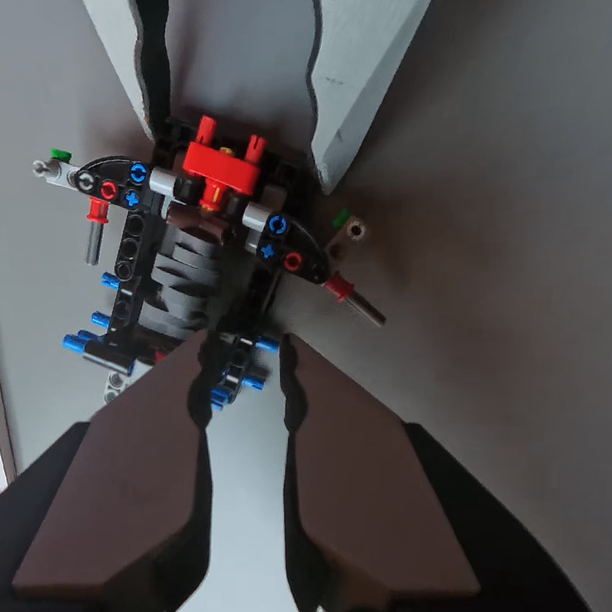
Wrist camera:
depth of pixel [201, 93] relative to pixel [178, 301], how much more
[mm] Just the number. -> 27
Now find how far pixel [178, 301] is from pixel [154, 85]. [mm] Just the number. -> 64
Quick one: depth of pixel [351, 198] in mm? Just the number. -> 163
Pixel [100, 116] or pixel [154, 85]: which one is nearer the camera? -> pixel [154, 85]
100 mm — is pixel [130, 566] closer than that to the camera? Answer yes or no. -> yes
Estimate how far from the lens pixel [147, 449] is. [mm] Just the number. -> 81
